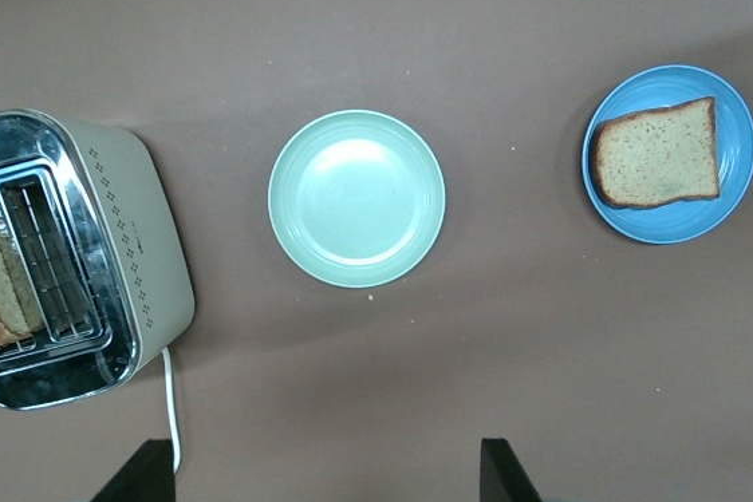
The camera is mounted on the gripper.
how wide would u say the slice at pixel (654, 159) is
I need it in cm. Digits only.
13.9
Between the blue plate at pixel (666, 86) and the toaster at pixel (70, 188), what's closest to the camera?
toaster
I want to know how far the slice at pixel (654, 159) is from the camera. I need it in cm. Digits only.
57.6
